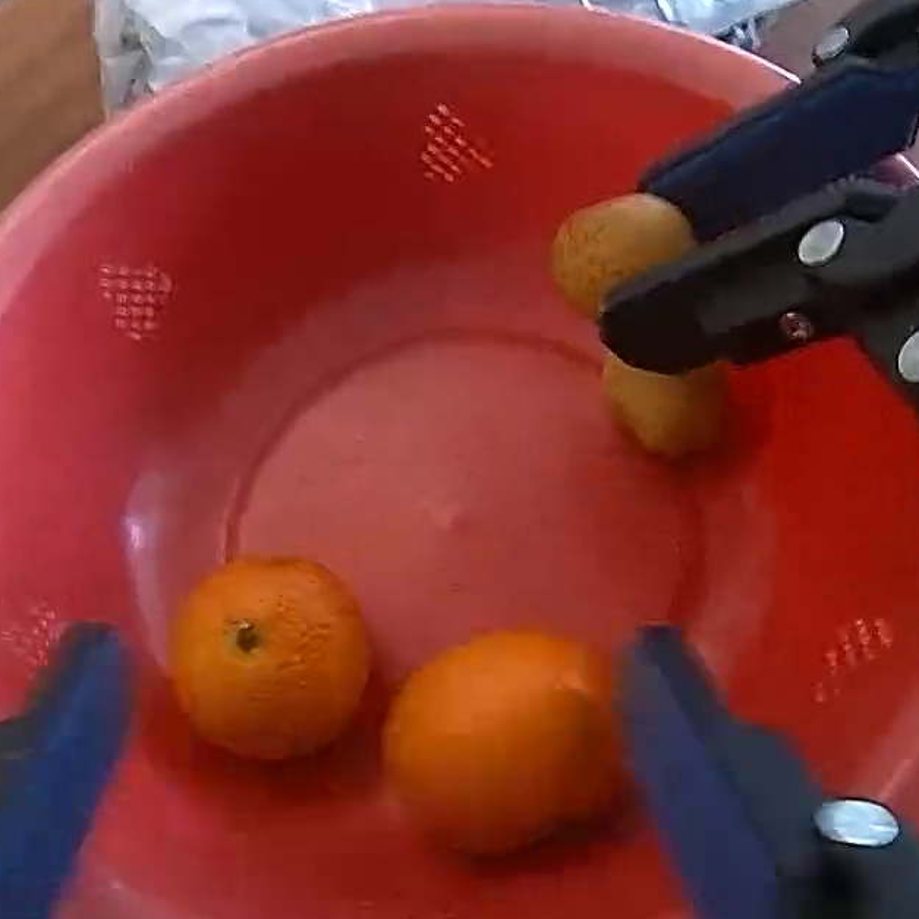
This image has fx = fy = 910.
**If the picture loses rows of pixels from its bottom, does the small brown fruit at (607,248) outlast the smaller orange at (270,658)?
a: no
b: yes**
b

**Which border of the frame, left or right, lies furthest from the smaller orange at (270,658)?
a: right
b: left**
a

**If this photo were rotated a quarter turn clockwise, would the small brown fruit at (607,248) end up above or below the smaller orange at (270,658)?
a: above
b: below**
b

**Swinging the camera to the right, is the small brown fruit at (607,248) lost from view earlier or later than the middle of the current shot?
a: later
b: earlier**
a

